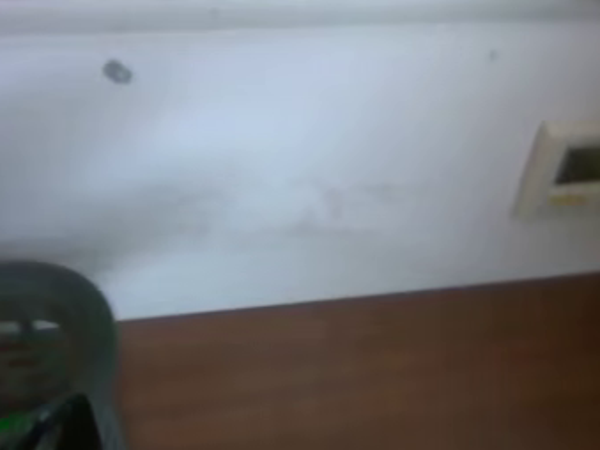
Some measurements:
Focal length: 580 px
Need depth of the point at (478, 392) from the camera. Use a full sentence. The point at (478, 392) lies at roughly 606 millimeters from the camera.
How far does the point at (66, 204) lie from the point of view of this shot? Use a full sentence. The z-distance from the camera to the point at (66, 204) is 536 millimeters.
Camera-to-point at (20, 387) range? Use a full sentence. From the viewpoint of this photo, the point at (20, 387) is 475 millimeters away.
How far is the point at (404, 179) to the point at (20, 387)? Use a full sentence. From the point at (404, 179) to the point at (20, 387) it is 351 millimeters.
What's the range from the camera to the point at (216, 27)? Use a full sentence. The z-distance from the camera to the point at (216, 27) is 407 millimeters.
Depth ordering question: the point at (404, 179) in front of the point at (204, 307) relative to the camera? Yes.
